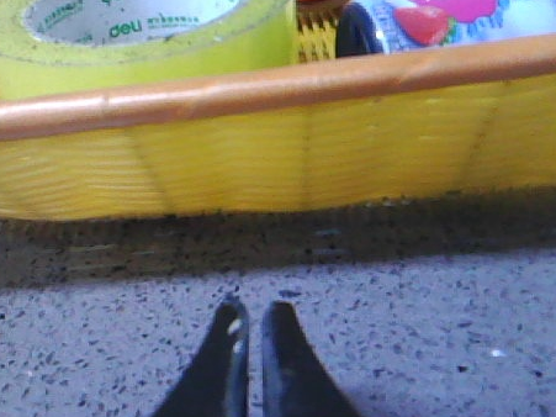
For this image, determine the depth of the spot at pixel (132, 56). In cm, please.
Around 16.9 cm.
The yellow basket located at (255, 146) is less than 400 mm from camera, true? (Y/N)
Y.
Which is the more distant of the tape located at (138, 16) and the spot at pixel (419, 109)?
The tape located at (138, 16).
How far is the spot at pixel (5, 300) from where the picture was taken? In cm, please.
Around 18.1 cm.
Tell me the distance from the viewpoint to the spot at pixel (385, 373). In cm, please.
Around 15.5 cm.
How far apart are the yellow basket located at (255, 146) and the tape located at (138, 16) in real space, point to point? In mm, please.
Around 131 mm.
